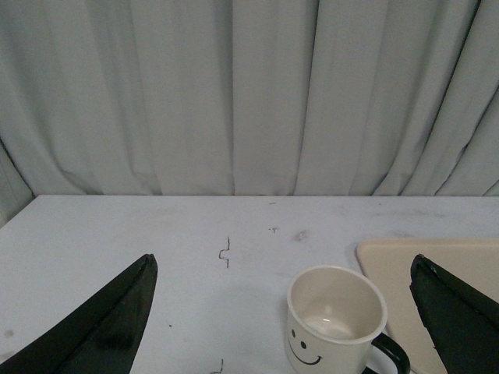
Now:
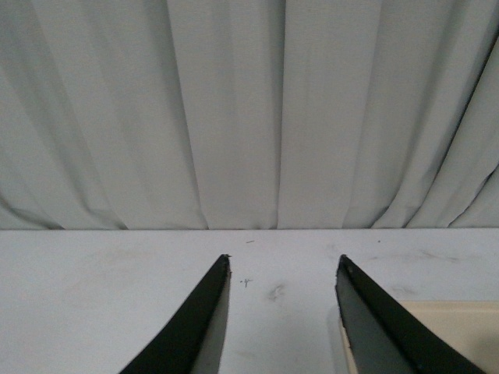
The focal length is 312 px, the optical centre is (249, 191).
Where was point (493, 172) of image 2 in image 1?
[469, 143]
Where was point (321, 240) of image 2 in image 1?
[332, 203]
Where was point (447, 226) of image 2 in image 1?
[434, 194]
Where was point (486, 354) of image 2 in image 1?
[469, 271]
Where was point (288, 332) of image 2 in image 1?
[314, 261]
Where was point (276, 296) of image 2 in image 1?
[300, 238]
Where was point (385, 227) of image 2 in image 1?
[384, 195]
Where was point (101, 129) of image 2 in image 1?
[163, 94]
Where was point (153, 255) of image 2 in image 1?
[190, 213]
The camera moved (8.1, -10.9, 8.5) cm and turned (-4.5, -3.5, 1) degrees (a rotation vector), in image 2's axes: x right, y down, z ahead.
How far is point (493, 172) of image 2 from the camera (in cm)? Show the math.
Same point in image 1: (469, 143)
Lens distortion: small
With the camera's turn undone = (469, 143) rotated by (4.5, 3.5, -1) degrees = (502, 110)
Disparity in y = 110 − 172 = -62 px
Pixels from centre = 110 − 191 = -81 px
Depth = (focal length × move down − pixels from centre × move ahead) / disparity = (312 × (-10.9) − (-81) × 8.5) / (-62) = (-3400.8 − (-688.5)) / (-62) = -2712.3 / (-62) = 43.7 cm
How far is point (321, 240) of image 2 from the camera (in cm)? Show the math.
Same point in image 1: (332, 203)
Lens distortion: small
With the camera's turn undone = (332, 203) rotated by (4.5, 3.5, -1) degrees = (353, 177)
Disparity in y = 177 − 240 = -63 px
Pixels from centre = 177 − 191 = -14 px
Depth = (focal length × move down − pixels from centre × move ahead) / disparity = (312 × (-10.9) − (-14) × 8.5) / (-63) = (-3400.8 − (-119)) / (-63) = -3281.8 / (-63) = 52.1 cm
